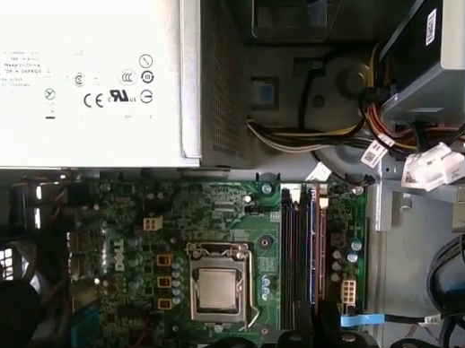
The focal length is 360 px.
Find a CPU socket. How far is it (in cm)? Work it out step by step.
Location: (221, 265)
Endpoints: (219, 243), (219, 323)
Size in pixels = 323 - 243 = 80 px
Actual size: about 6.6 cm
Depth = focal length * actual size / size in pixels = 360 * 6.6 / 80 = 29.7 cm
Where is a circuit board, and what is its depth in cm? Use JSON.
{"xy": [181, 255], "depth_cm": 29.0}
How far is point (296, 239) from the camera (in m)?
0.279
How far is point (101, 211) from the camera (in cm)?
28.9
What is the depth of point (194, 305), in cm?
28.7
